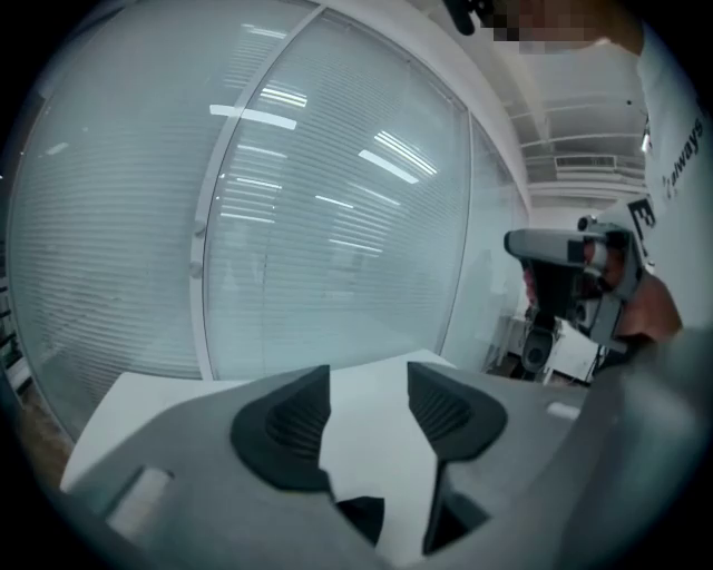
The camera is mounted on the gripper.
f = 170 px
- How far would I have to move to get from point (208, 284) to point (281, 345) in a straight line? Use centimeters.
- about 26.5cm
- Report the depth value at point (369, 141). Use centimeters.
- about 47.5cm
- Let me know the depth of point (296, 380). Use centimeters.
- about 6.9cm
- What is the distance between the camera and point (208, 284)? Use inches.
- about 12.9in
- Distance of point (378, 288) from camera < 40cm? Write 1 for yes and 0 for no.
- 0
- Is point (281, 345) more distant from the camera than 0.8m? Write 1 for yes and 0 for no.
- 0
